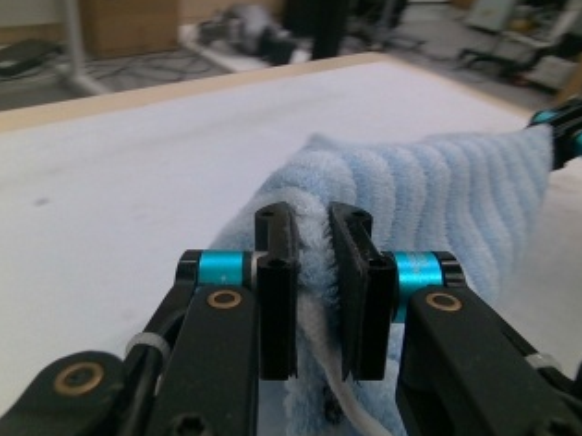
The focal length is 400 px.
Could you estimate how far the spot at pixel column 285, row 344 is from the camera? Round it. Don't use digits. eight centimetres
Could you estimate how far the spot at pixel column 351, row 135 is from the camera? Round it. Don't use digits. thirty-eight centimetres
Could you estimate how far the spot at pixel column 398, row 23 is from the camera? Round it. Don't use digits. three hundred fifty-four centimetres
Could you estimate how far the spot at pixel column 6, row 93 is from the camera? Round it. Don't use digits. one hundred fifty-six centimetres
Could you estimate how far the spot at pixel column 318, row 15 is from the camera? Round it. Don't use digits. one hundred forty-two centimetres
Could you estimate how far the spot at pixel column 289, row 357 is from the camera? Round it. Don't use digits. eight centimetres
